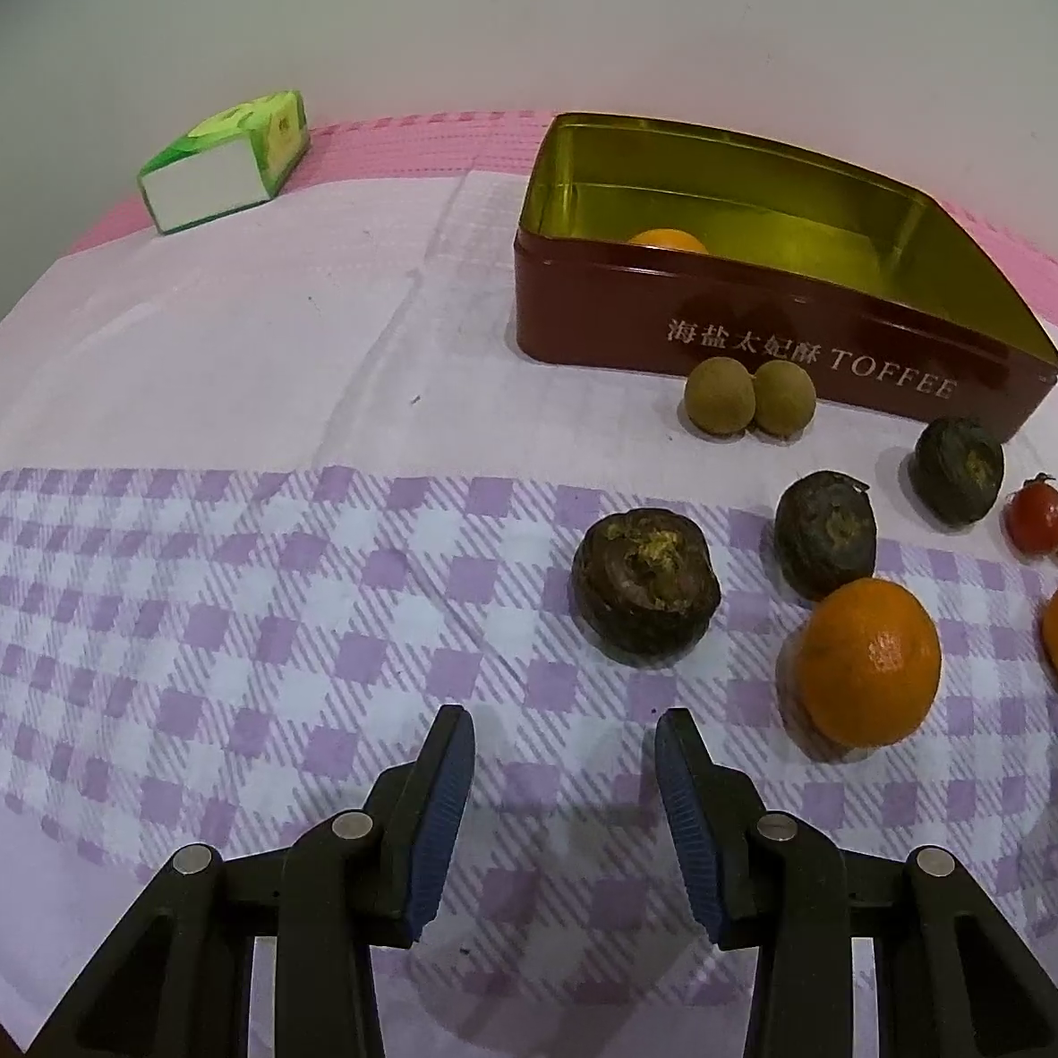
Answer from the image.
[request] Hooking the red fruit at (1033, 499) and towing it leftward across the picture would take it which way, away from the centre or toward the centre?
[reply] Toward the centre
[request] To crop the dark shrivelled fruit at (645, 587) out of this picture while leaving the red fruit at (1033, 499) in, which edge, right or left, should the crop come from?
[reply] Left
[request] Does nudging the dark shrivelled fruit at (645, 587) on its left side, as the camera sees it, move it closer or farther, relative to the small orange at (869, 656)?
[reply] Closer
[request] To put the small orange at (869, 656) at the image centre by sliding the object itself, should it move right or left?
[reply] Left
